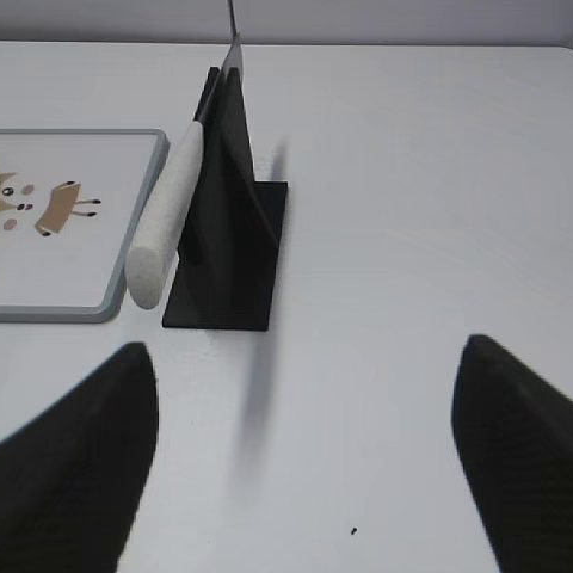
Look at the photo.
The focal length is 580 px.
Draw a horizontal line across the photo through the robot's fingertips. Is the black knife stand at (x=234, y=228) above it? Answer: Yes.
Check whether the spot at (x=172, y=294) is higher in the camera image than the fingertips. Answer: Yes.
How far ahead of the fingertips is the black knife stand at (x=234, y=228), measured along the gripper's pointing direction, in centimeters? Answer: That'd be 31.0 cm.
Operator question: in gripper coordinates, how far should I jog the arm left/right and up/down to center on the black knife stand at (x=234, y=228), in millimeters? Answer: Shift 49 mm to the left and 83 mm down.
